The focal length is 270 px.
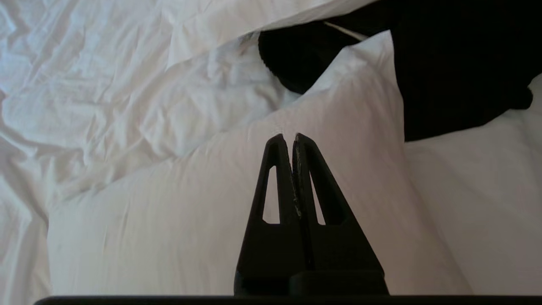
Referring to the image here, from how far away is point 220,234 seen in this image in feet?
0.622

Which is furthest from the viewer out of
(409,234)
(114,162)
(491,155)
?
(114,162)

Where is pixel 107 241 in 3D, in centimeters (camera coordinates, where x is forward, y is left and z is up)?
(21.3, 12.9, -6.9)

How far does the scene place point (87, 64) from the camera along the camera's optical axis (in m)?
0.552

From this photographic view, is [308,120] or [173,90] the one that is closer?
[308,120]

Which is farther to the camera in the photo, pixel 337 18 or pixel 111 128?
pixel 111 128

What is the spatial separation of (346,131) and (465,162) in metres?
0.206

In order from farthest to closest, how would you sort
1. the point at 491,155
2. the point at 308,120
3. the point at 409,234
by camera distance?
the point at 491,155 > the point at 308,120 > the point at 409,234

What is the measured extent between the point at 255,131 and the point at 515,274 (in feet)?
1.035

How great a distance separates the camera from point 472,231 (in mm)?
309

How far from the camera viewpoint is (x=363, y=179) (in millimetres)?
213

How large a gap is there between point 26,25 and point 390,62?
2.664ft

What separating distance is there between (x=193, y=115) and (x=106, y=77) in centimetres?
22.1

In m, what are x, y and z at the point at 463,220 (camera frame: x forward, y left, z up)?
(0.316, -0.225, -0.077)

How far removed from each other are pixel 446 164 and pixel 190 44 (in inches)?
14.95

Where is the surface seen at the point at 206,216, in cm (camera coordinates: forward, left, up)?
(19.9, 4.8, -4.5)

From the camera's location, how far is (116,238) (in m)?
0.211

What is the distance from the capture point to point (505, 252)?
29.6 centimetres

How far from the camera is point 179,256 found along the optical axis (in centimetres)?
18.8

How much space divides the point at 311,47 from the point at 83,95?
439mm

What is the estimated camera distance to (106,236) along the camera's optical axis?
217mm

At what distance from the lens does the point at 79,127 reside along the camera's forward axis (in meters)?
0.487

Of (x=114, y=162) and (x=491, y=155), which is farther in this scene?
(x=114, y=162)
